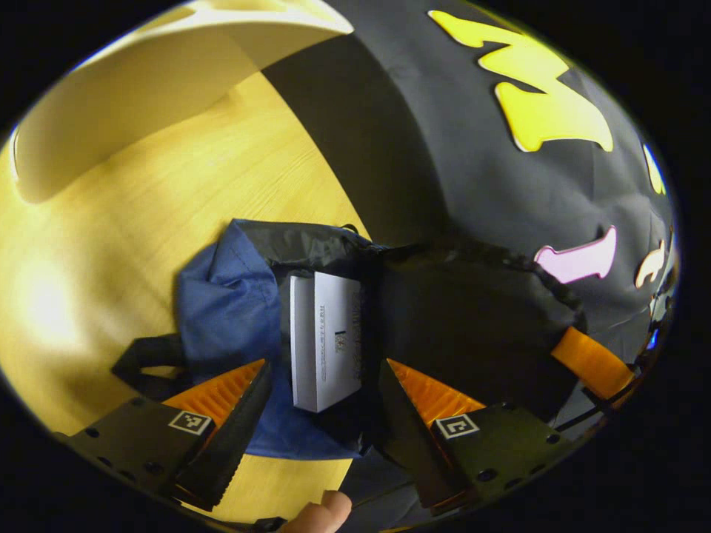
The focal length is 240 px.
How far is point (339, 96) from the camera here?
0.266m

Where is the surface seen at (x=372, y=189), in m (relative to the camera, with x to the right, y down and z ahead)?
(0.032, -0.160, 0.406)

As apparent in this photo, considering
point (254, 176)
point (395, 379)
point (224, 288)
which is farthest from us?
point (254, 176)

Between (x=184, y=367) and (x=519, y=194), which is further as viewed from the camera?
(x=519, y=194)

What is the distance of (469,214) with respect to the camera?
413 mm

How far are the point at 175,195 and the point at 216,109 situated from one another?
0.144 meters

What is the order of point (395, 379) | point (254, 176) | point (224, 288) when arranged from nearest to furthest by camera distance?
point (395, 379) → point (224, 288) → point (254, 176)

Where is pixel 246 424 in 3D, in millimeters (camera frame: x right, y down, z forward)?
(-48, 84, 77)

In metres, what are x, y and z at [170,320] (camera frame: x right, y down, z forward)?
(-0.144, 0.049, 0.138)

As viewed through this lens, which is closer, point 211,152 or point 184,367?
point 184,367

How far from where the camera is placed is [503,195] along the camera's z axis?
36.0 centimetres

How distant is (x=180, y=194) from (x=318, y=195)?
22.1cm

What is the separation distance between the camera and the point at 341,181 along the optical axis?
402 mm

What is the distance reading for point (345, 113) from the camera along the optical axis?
29.0 cm

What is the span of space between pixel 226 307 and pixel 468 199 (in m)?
0.425

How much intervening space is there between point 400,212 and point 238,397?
16.85 inches

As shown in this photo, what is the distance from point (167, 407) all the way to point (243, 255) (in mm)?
131

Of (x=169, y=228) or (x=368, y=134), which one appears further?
(x=368, y=134)

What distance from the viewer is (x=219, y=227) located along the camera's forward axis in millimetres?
191

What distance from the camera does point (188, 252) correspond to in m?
0.160

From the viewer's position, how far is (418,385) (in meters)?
0.109

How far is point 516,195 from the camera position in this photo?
0.352 metres

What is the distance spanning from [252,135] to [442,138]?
27.9 cm
